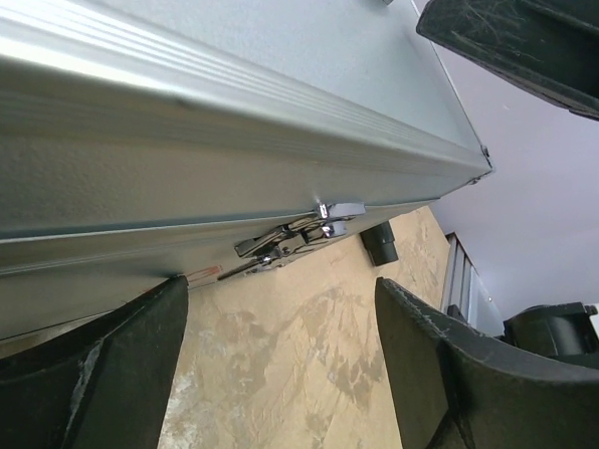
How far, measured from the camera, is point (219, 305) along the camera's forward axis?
0.238 meters

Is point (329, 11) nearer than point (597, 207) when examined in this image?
Yes

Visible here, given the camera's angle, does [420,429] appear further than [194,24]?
Yes

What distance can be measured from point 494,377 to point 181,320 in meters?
0.107

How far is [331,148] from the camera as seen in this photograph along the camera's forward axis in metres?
0.090

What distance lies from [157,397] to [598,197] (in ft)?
2.302

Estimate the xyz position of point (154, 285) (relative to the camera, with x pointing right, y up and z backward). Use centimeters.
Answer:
(-5.8, -2.4, -15.6)

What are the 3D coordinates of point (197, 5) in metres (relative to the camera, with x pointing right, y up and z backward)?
(-0.019, 0.040, -0.071)

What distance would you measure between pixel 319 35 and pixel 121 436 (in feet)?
0.375

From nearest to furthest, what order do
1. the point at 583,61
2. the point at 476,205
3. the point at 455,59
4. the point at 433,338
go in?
the point at 433,338 → the point at 583,61 → the point at 455,59 → the point at 476,205

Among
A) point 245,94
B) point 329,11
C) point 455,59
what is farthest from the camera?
point 455,59

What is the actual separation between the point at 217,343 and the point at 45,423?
164mm

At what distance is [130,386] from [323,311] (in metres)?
0.230

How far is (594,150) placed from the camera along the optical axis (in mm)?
572

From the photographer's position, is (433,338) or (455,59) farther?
(455,59)

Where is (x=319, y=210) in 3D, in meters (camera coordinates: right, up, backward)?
(0.007, 0.005, -0.134)

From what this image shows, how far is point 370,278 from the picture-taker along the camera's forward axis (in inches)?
15.86

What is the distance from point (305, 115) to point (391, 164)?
0.172 ft

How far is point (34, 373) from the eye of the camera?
6.7cm

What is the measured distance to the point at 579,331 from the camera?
0.378 meters

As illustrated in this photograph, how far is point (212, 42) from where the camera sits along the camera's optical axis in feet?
0.233

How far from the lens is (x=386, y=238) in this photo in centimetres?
40.8

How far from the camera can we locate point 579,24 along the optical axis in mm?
145
